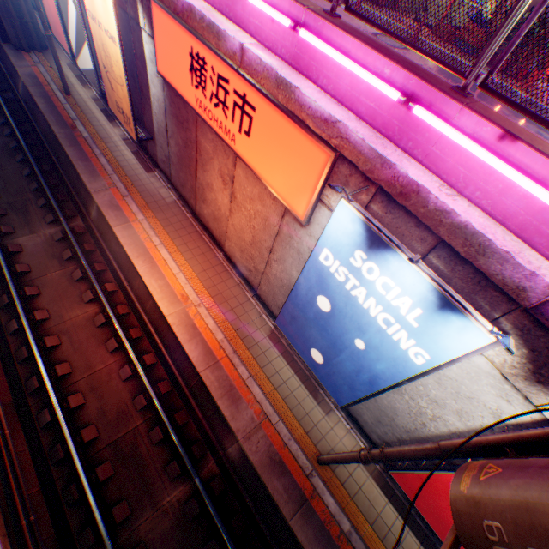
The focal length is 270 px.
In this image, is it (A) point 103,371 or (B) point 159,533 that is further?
(A) point 103,371

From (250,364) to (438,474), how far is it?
4.87 m

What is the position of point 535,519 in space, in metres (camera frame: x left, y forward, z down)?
(-1.55, 1.63, 1.45)

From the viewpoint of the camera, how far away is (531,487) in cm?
172

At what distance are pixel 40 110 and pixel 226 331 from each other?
14396 millimetres

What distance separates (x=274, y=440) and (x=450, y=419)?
418 centimetres

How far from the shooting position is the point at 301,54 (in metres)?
4.73

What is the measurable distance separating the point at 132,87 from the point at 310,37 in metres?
9.20

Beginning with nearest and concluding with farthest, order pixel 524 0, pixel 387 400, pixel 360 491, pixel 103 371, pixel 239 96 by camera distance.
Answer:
pixel 524 0, pixel 239 96, pixel 387 400, pixel 360 491, pixel 103 371

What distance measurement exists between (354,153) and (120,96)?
9883 millimetres

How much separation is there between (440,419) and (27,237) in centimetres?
1373

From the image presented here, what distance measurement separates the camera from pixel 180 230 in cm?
1026

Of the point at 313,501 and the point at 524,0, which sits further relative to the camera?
the point at 313,501

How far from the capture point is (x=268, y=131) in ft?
17.9

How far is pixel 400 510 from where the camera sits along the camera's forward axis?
22.4ft

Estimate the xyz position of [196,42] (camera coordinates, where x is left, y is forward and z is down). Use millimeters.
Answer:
(1713, 6059, -5121)

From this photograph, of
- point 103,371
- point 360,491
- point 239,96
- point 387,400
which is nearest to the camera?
point 239,96

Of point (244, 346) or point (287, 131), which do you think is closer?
point (287, 131)

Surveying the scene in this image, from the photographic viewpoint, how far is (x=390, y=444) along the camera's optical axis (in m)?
6.78

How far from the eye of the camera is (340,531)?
250 inches

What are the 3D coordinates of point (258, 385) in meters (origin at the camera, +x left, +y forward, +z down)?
(0.45, 7.75, 3.14)

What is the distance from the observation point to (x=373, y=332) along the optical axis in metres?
4.67

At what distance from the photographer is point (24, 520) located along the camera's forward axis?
5754 mm
